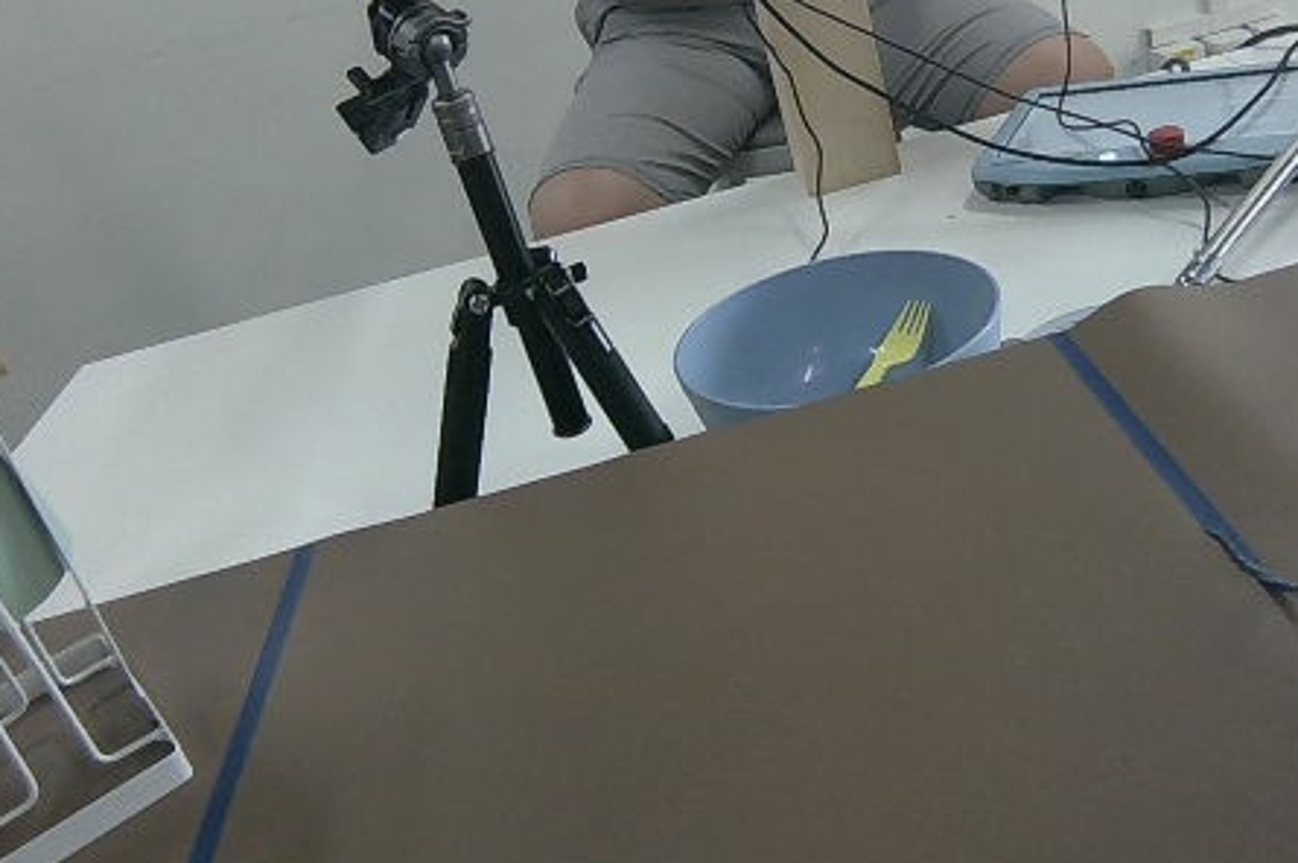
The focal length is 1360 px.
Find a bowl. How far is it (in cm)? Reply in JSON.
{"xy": [786, 342], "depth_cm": 86.5}
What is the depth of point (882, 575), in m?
0.554
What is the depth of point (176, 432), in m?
1.111
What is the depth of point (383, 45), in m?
0.682
